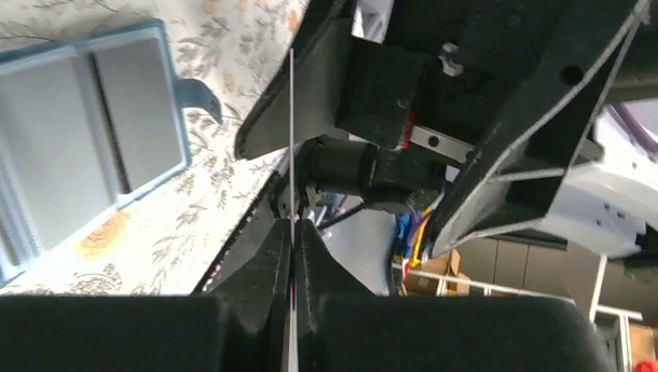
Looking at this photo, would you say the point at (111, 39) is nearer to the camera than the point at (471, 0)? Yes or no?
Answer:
no
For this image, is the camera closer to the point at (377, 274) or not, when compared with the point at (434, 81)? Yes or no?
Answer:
no
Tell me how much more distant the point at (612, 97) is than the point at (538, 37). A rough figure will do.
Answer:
8 cm
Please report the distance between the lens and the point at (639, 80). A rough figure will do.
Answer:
24 cm
